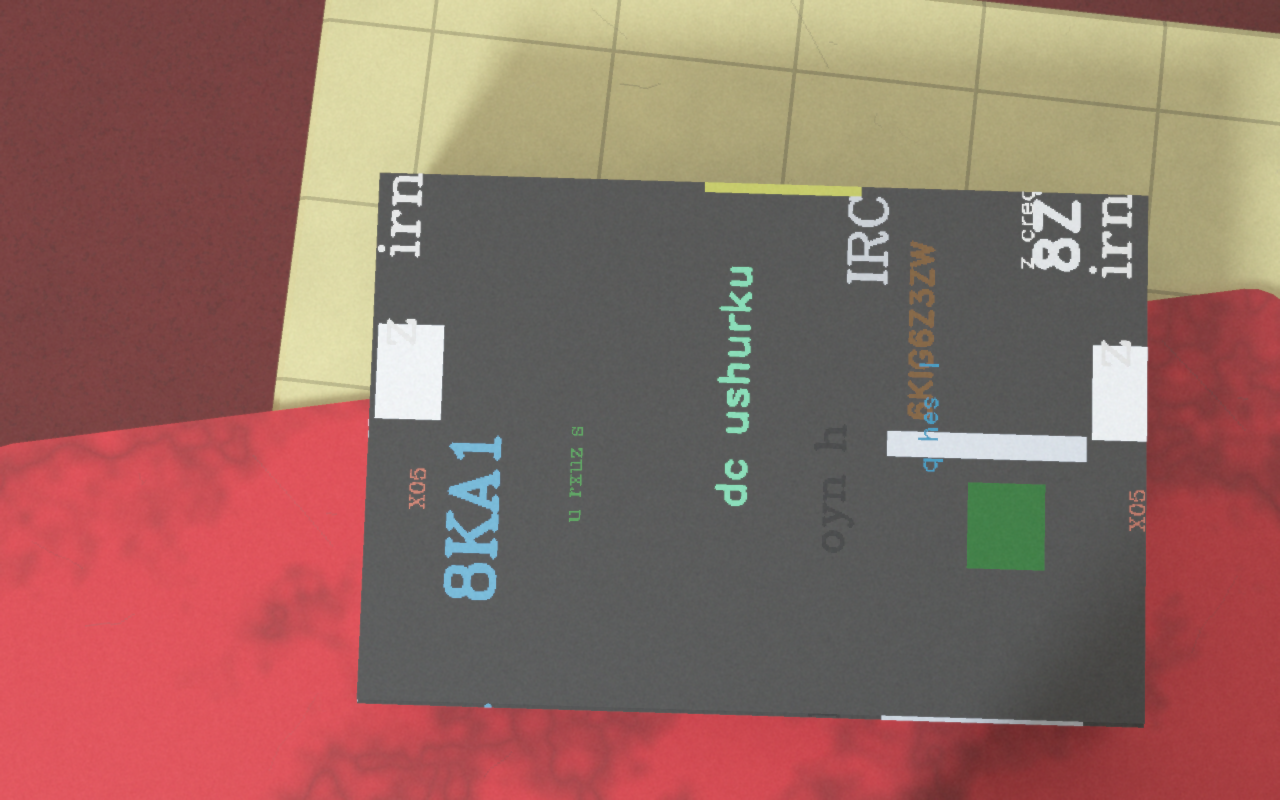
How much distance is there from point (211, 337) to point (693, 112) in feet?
2.450

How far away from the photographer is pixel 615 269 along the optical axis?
0.512m

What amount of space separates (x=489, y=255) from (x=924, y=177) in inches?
4.60

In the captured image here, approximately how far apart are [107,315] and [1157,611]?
844mm

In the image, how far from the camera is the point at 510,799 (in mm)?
532

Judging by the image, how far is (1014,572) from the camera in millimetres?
505

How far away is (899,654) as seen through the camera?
0.503m

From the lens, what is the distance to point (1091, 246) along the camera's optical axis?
1.682ft

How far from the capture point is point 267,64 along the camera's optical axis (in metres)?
1.266

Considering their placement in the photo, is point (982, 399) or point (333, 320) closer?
point (982, 399)

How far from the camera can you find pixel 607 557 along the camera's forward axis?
50.5 centimetres

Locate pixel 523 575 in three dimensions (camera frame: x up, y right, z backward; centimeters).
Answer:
(-4.1, -2.7, -50.5)

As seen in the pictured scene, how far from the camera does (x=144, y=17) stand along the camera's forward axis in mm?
1269

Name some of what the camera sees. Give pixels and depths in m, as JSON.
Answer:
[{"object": "book", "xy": [757, 450], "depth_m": 0.508}]

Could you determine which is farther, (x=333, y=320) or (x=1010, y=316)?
(x=333, y=320)

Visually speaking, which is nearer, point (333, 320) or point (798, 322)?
point (798, 322)

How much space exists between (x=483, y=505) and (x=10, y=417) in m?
0.808

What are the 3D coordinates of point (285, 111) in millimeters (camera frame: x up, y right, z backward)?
(169, -208, -1263)
